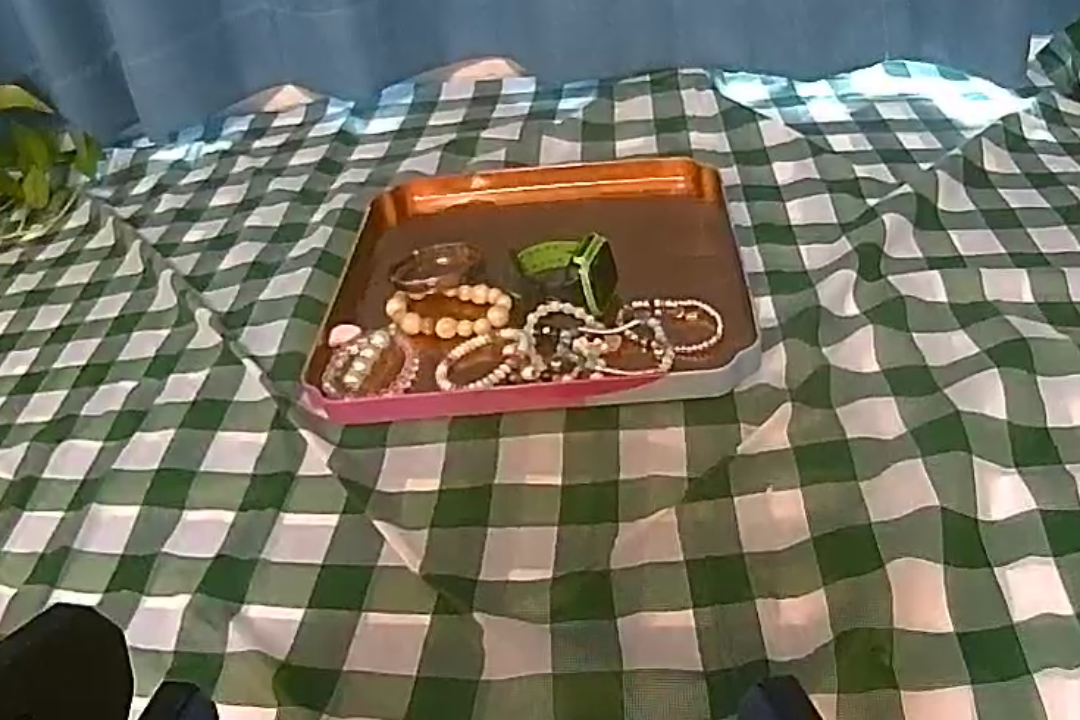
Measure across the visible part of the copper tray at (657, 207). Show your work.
Actual span ≈ 25.6 cm
Edges: (330, 306), (742, 269)
Span in the image = √((742 - 330)² + (306 - 269)²) = 414 px
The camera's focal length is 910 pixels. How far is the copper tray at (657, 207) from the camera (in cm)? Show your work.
Depth = focal length · actual span / span in the image = 910 · 25.6 / 414 = 56.3 cm
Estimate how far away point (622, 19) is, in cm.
68.5
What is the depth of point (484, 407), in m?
0.46
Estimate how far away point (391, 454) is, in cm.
45.7
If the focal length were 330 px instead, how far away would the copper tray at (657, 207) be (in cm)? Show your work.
Depth = focal length · actual span / span in the image = 330 · 25.6 / 414 = 20.4 cm
